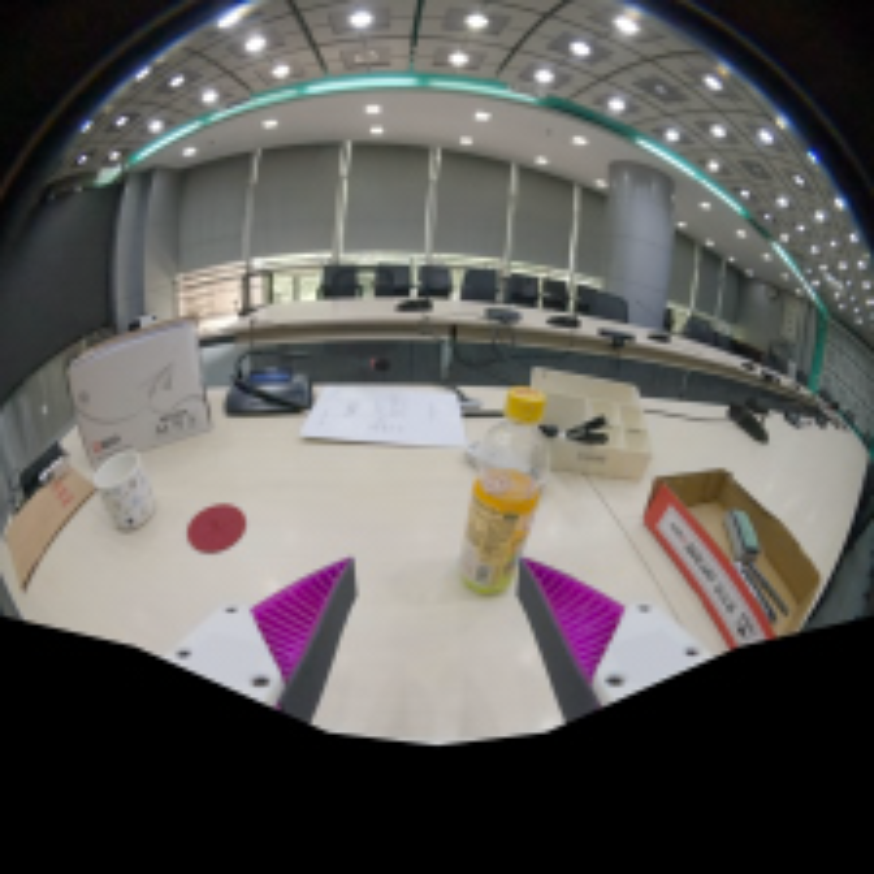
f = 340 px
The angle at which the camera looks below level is 29°.
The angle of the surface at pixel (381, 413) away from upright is 87°.
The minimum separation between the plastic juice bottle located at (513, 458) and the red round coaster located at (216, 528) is 10.4 in.
